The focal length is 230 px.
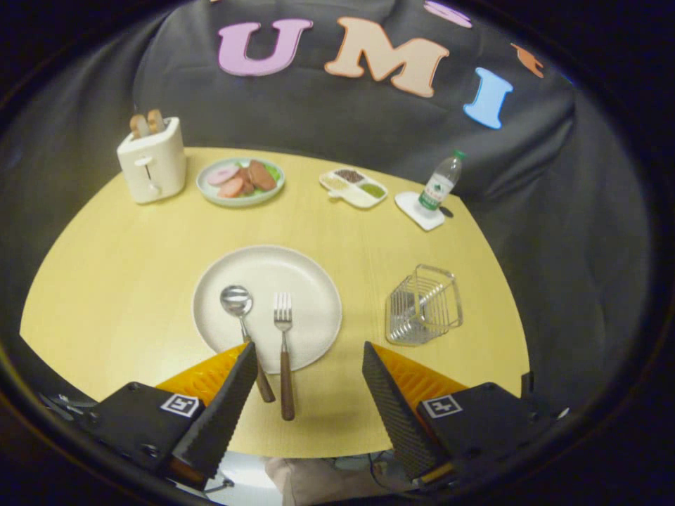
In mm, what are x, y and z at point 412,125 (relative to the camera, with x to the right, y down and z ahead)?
(265, -500, 645)

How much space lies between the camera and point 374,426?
0.205 metres

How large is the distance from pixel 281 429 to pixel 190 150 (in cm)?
81.6

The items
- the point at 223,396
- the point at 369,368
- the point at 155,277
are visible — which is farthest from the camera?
the point at 155,277

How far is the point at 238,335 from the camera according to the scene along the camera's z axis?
24.8cm

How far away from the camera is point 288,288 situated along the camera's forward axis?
31.8 cm

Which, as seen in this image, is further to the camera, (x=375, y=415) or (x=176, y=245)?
(x=176, y=245)

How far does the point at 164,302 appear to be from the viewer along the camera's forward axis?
9.78 inches

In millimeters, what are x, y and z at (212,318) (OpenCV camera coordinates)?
(-156, 93, 249)

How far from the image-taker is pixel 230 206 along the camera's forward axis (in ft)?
1.373

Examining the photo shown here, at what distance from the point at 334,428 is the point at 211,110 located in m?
0.940

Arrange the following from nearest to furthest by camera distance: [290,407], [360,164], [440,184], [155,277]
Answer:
1. [290,407]
2. [155,277]
3. [440,184]
4. [360,164]

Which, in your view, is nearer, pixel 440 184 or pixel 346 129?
pixel 440 184

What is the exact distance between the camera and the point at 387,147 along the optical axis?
718mm

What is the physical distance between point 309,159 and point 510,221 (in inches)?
36.91

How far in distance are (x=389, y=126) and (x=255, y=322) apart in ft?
2.489

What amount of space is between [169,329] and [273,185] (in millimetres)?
383

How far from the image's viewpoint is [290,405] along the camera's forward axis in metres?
0.178

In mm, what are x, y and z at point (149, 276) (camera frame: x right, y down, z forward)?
(-285, 38, 264)

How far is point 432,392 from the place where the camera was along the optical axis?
8.0 centimetres

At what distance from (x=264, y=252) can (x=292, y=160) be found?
441 millimetres

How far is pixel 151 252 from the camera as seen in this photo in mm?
291

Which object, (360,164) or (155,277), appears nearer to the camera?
(155,277)
